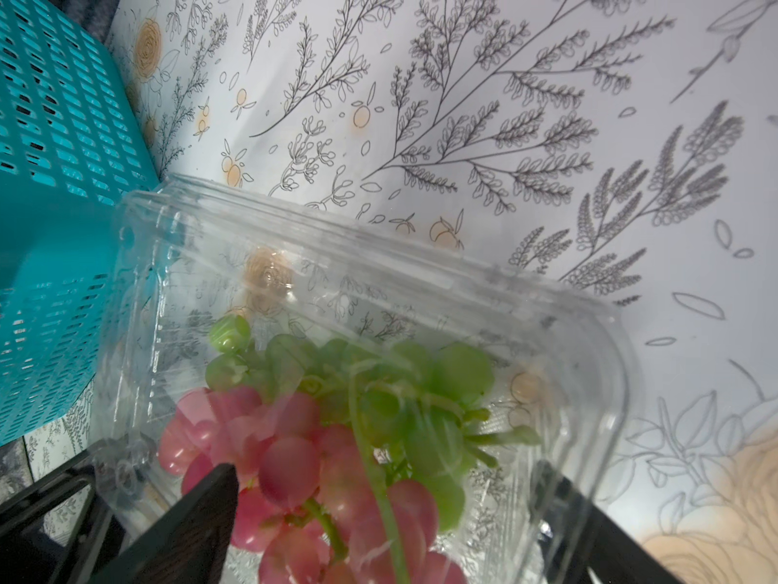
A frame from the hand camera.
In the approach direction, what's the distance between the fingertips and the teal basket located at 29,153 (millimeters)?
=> 103 mm more.
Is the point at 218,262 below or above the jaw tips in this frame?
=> The point at 218,262 appears above the jaw tips in the frame.
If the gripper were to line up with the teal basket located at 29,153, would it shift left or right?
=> From what I can see, left.
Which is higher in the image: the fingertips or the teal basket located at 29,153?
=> In the image, the teal basket located at 29,153 appears higher than the fingertips.
